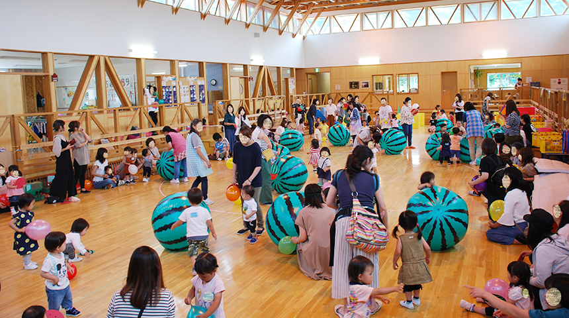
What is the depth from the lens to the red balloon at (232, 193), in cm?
697.7
